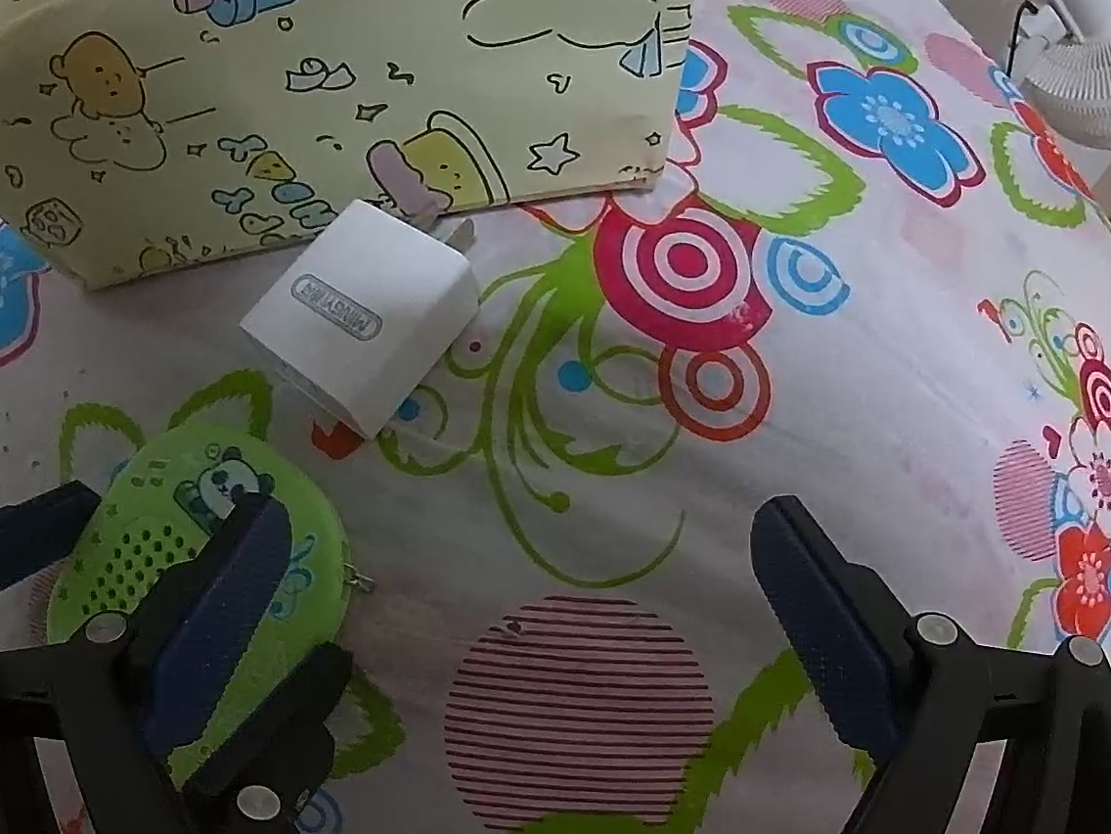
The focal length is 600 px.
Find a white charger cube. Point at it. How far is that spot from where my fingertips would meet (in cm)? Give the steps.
Where the fingertips would meet: pixel (524, 501), depth ≈ 12.9 cm
White charger cube: pixel (375, 298), depth ≈ 13.6 cm
Ahead = object depth − fingertip depth = 13.6 − 12.9 = 0.7 cm
Right of the fingertips ≈ -3.4 cm
Down from the fingertips ≈ -4.5 cm
Straight-line distance = √(ahead² + right² + down²) = √(0.7² + (-3.4)² + (-4.5)²) = 5.7 cm
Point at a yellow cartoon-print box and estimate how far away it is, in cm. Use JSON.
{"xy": [451, 11], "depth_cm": 11.2}
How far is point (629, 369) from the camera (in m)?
0.151
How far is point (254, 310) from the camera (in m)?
0.136
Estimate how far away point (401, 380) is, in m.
0.140
